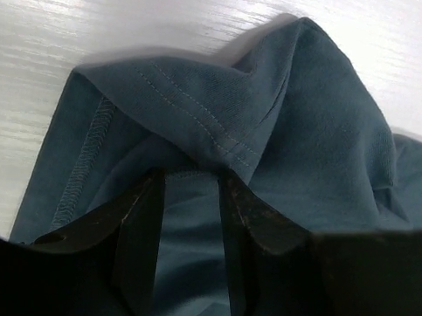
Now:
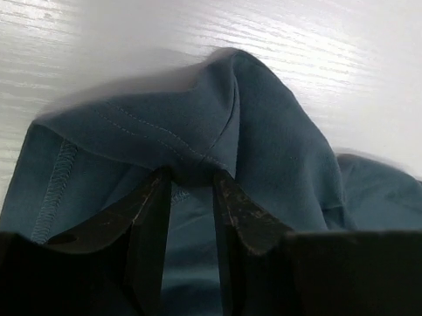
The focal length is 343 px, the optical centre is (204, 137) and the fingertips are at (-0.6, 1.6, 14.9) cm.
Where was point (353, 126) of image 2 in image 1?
[408, 103]
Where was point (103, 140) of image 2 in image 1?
[142, 105]
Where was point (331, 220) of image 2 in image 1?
[379, 202]
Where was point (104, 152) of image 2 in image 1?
[140, 118]
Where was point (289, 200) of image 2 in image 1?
[339, 177]
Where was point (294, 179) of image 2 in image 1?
[346, 154]
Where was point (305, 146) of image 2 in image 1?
[361, 119]
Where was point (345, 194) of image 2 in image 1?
[396, 175]
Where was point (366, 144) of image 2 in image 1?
[420, 124]
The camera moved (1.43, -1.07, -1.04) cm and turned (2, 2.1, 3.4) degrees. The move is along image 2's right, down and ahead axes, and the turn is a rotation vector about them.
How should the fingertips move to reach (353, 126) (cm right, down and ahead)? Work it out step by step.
Match in image 1: (408, 103)
Lens distortion: small
With the camera's turn undone = (408, 103) rotated by (-2, -2.1, -3.4) degrees = (389, 104)
Disparity in x = 389 - 353 = 36 px
Pixels from centre = 389 - 204 = 185 px
Depth = (focal length * move right - pixels from centre * move ahead) / disparity = (343 * 1.43 - 185 * (-1.04)) / 36 = (490.49 - (-192.4)) / 36 = 682.89 / 36 = 19.0 cm
Right of the camera = (x - centre x) * depth / focal length = (353 - 204) * 19.0 / 343 = 8.3 cm
Down from the camera = (y - centre y) * depth / focal length = (126 - 137) * 19.0 / 343 = -0.6 cm
Offset = (right, down, depth) - fingertips = (8.3, -0.6, 19.0) - (-0.6, 1.6, 14.9) = (8.9, -2.2, 4.1) cm
Would closing now pinch that exact spot? no
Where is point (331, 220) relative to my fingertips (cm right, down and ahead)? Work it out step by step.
Match in image 1: (379, 202)
Lens distortion: small
With the camera's turn undone = (379, 202) rotated by (-2, -2.1, -3.4) degrees = (368, 203)
Disparity in x = 368 - 331 = 37 px
Pixels from centre = 368 - 204 = 164 px
Depth = (focal length * move right - pixels from centre * move ahead) / disparity = (343 * 1.43 - 164 * (-1.04)) / 37 = (490.49 - (-170.56)) / 37 = 661.05 / 37 = 17.9 cm
Right of the camera = (x - centre x) * depth / focal length = (331 - 204) * 17.9 / 343 = 6.6 cm
Down from the camera = (y - centre y) * depth / focal length = (220 - 137) * 17.9 / 343 = 4.3 cm
Offset = (right, down, depth) - fingertips = (6.6, 4.3, 17.9) - (-0.6, 1.6, 14.9) = (7.2, 2.7, 3.0) cm
Would closing now pinch that exact spot? no
